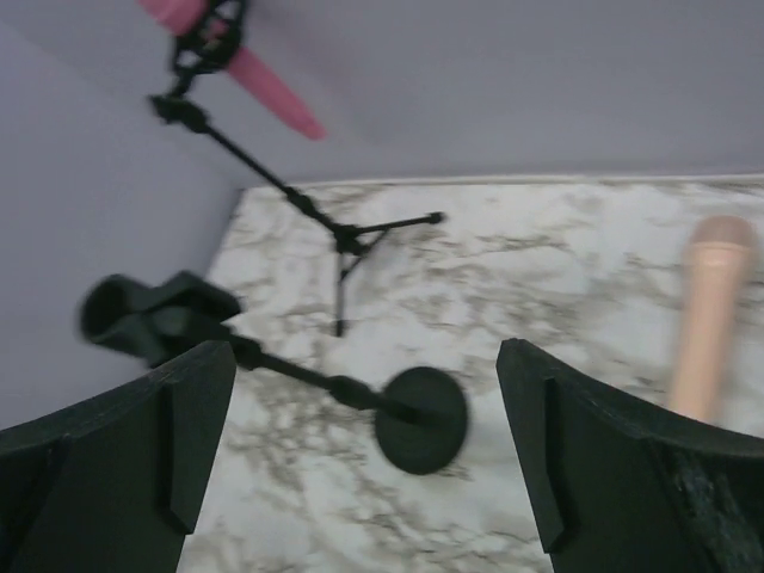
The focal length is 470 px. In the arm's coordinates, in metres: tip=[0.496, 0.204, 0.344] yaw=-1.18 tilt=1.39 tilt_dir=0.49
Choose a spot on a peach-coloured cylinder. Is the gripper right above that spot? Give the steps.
Peach-coloured cylinder: at (722, 245)
Spot straight below the gripper: (569, 468)
Error right in the image ~ 0.156 m
Error up in the image ~ 0.150 m
Image right, in the arm's axes = (cos(yaw), sin(yaw)) = (cos(-1.18), sin(-1.18)) = (0.381, -0.925)
Image up, in the arm's axes = (-sin(yaw), cos(yaw)) = (0.925, 0.381)
Move = error right * image right + error up * image up = 0.156 * (0.381, -0.925) + 0.150 * (0.925, 0.381) = (0.198, -0.087) m
Target = tip + move = (0.496, 0.204) + (0.198, -0.087) = (0.694, 0.117) m
Length of the move = sqrt(0.198**2 + (-0.087)**2) = 0.216 m
Lined up (within 0.02 m)? 0.216 >= 0.02, so no
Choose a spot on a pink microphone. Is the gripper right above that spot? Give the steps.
Pink microphone: at (253, 74)
Spot straight below the gripper: (569, 468)
Error right in the image ~ -0.182 m
Error up in the image ~ 0.346 m
Image right, in the arm's axes = (cos(yaw), sin(yaw)) = (cos(-1.18), sin(-1.18)) = (0.381, -0.925)
Image up, in the arm's axes = (-sin(yaw), cos(yaw)) = (0.925, 0.381)
Move = error right * image right + error up * image up = -0.182 * (0.381, -0.925) + 0.346 * (0.925, 0.381) = (0.251, 0.300) m
Target = tip + move = (0.496, 0.204) + (0.251, 0.300) = (0.747, 0.504) m
Length of the move = sqrt(0.251**2 + 0.300**2) = 0.391 m
Lined up (within 0.02 m)? 0.391 >= 0.02, so no
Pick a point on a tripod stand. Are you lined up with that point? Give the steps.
Tripod stand: at (213, 50)
Spot straight below the gripper: (569, 468)
Error right in the image ~ -0.176 m
Error up in the image ~ 0.318 m
Image right, in the arm's axes = (cos(yaw), sin(yaw)) = (cos(-1.18), sin(-1.18)) = (0.381, -0.925)
Image up, in the arm's axes = (-sin(yaw), cos(yaw)) = (0.925, 0.381)
Move = error right * image right + error up * image up = -0.176 * (0.381, -0.925) + 0.318 * (0.925, 0.381) = (0.227, 0.284) m
Target = tip + move = (0.496, 0.204) + (0.227, 0.284) = (0.723, 0.488) m
Length of the move = sqrt(0.227**2 + 0.284**2) = 0.364 m
Lined up (within 0.02 m)? 0.364 >= 0.02, so no
